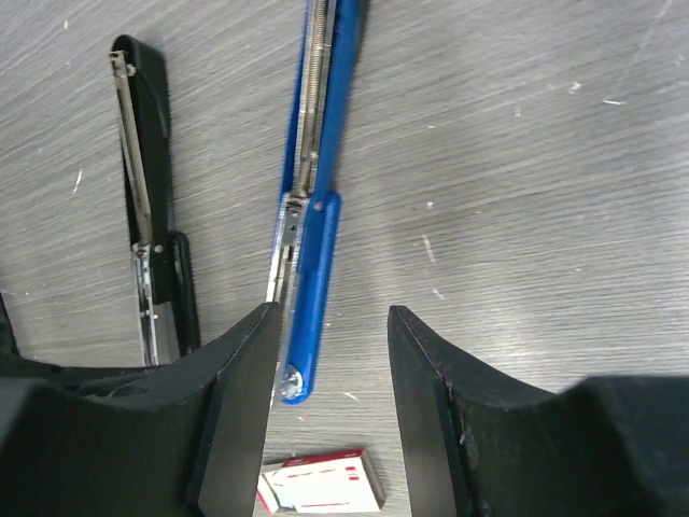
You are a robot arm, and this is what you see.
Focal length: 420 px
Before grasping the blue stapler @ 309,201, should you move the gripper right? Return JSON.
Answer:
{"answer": false}
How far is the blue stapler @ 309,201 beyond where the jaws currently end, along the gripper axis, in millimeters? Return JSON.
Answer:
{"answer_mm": 98}
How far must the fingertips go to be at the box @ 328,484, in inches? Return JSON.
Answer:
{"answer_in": 7.6}
